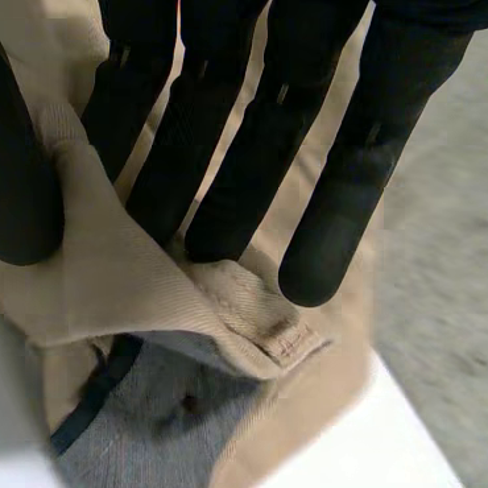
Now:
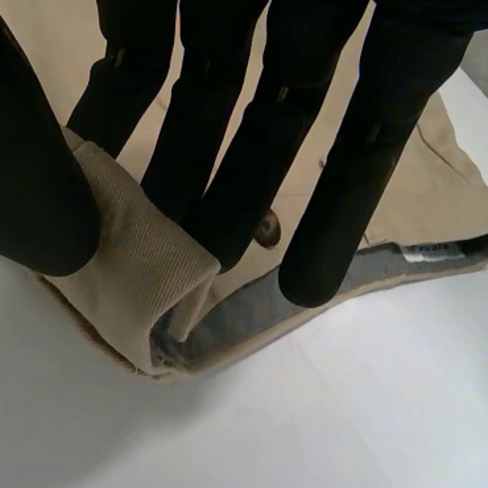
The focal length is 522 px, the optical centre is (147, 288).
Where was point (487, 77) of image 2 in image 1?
[387, 344]
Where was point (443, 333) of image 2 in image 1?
out of view
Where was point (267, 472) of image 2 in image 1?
out of view
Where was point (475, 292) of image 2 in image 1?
out of view
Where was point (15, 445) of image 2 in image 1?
out of view
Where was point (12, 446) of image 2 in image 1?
out of view
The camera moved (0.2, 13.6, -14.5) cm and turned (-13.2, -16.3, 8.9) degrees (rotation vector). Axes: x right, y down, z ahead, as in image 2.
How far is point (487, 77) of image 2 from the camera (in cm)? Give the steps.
Match in image 1: (387, 344)
Lens distortion: too large to triangulate
Depth by eye ≈ 59.7 cm
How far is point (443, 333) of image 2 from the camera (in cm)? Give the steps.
Match in image 1: out of view, so can't triangulate
Depth by eye ≈ 28.2 cm
